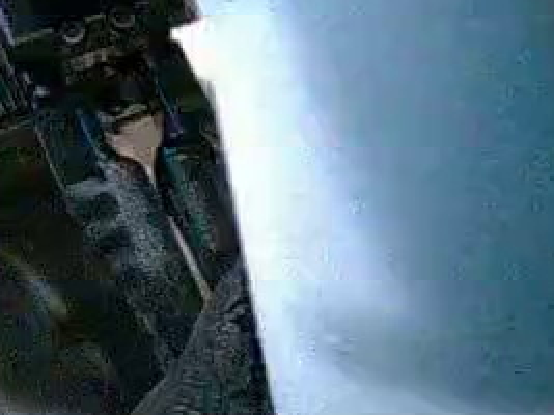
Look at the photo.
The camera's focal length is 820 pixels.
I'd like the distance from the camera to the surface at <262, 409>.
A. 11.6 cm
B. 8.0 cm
B. 8.0 cm
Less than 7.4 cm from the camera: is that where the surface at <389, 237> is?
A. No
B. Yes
B. Yes
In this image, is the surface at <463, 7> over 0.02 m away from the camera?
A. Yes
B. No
A. Yes
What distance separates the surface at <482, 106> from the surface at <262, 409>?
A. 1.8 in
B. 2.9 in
A. 1.8 in
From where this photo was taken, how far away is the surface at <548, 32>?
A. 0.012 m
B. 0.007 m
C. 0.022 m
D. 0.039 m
D. 0.039 m
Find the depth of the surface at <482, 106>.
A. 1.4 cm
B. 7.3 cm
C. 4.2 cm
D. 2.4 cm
C. 4.2 cm
